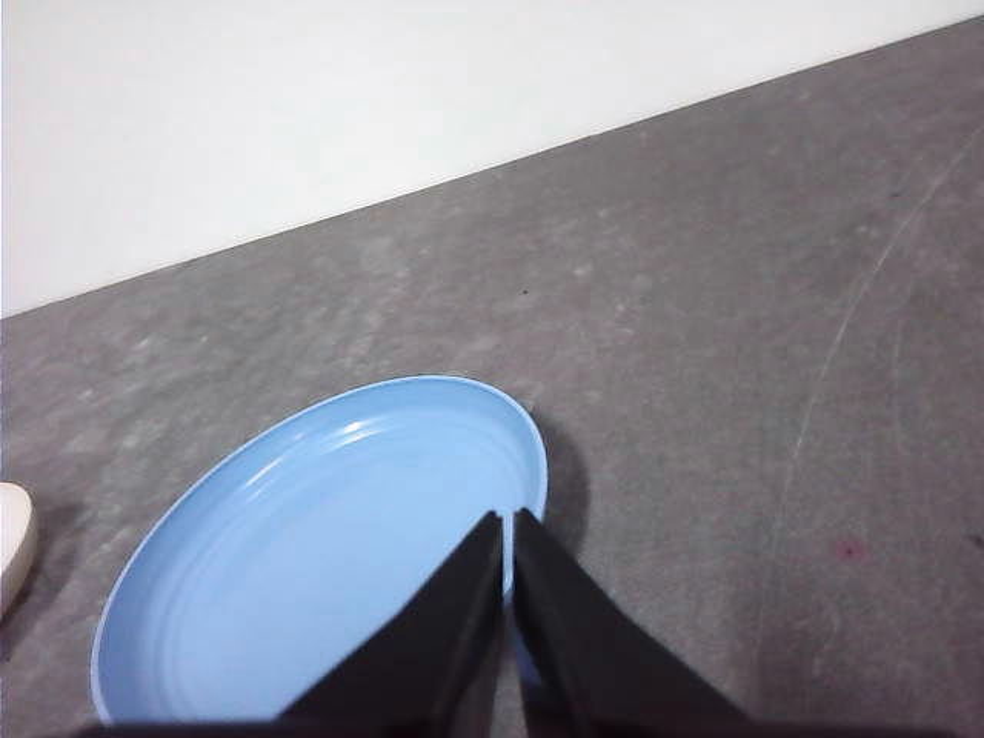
Input: If each half of the frame held a separate inventory, which half's inventory, right or left, would be missing the blue plate near (323, 552)?
Output: right
Input: Is the blue plate near (323, 552) closer to the right or left edge of the photo?
Output: left
Input: Sorting detections by x descending, would the white plate near (11, 546) come before or after an object sitting exactly at the image centre?
Output: after
